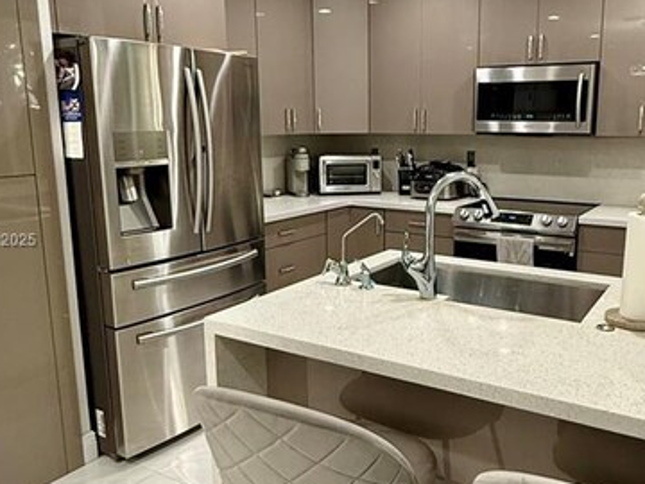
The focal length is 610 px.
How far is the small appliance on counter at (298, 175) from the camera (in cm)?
428.5
